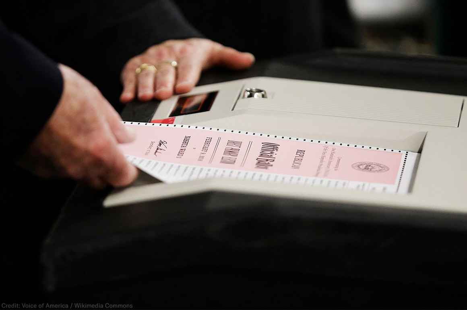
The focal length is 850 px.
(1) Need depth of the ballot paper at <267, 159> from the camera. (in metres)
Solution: about 0.788 m
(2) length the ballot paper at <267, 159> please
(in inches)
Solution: about 10.6 in
